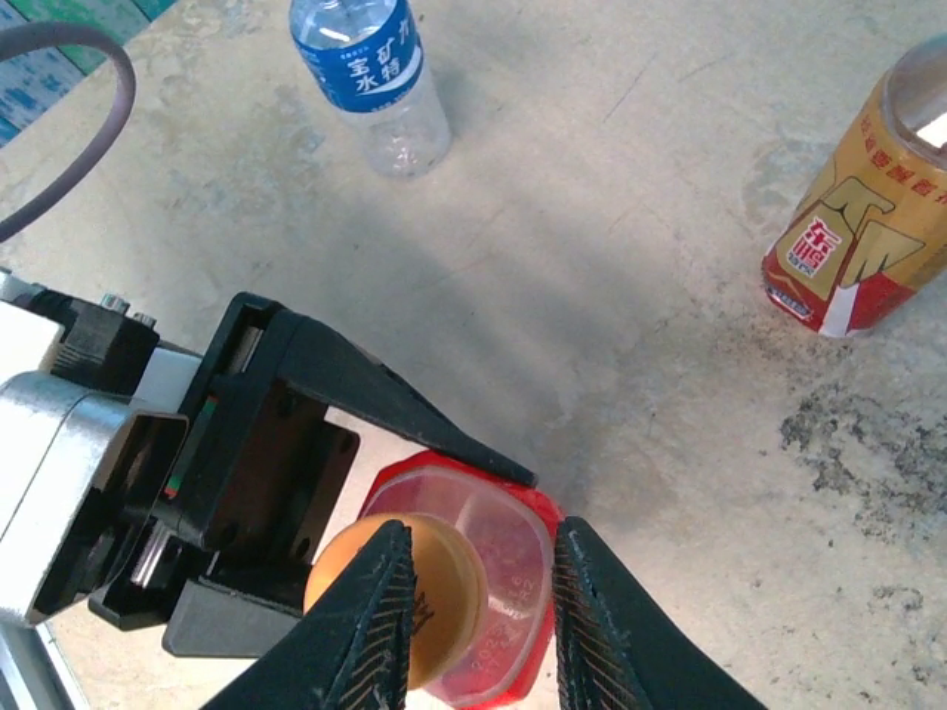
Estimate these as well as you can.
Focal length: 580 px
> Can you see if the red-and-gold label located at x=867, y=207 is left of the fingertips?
No.
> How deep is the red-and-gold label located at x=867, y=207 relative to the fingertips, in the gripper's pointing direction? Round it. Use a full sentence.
Measured along the approach axis, the fingertips are short of the red-and-gold label located at x=867, y=207 by 0.16 m.
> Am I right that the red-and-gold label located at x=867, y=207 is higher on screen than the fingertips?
Yes.
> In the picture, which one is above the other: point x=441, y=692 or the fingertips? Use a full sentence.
The fingertips appear above point x=441, y=692 in the picture.
